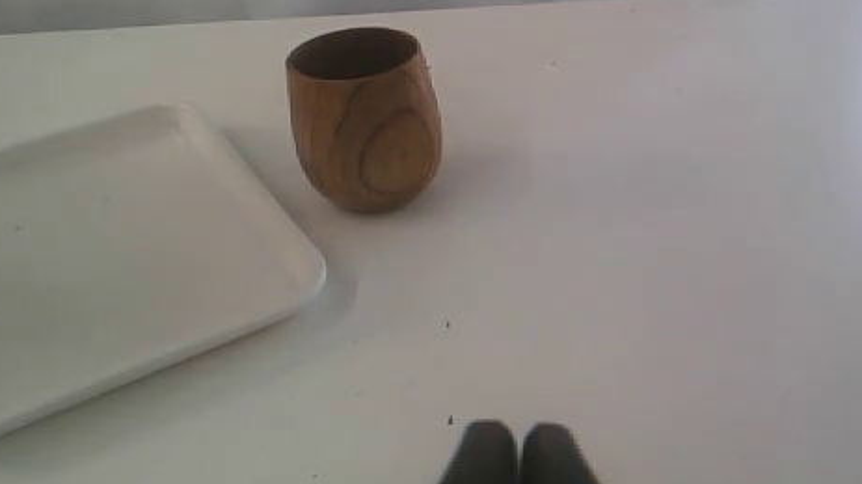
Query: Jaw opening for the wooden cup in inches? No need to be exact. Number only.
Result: 3
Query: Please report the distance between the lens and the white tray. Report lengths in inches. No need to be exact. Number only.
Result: 19
